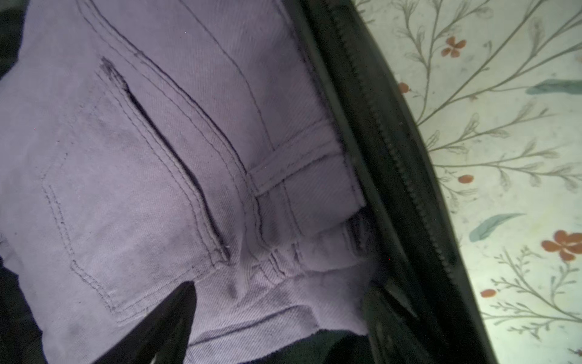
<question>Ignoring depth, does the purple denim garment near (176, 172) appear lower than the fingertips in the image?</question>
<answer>No</answer>
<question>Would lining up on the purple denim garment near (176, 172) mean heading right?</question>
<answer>No</answer>
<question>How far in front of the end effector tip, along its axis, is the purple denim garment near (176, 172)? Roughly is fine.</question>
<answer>Approximately 0.04 metres</answer>
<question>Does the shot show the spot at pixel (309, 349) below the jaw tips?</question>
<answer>Yes</answer>
